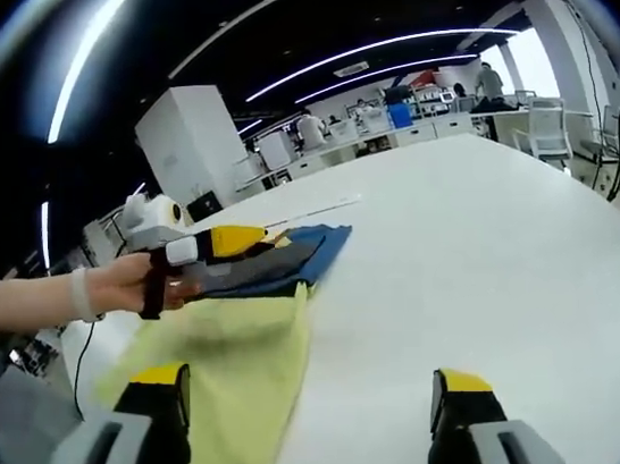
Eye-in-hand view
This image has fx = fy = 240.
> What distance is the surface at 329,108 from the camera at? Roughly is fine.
~569 cm
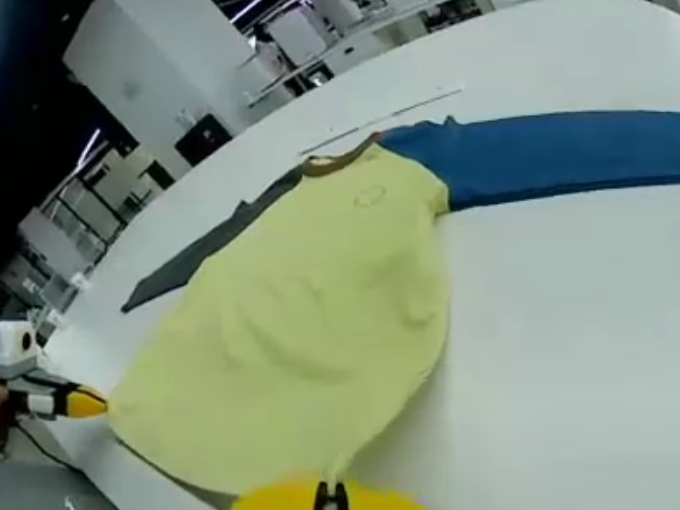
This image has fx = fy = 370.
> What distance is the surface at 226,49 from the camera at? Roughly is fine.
~279 cm
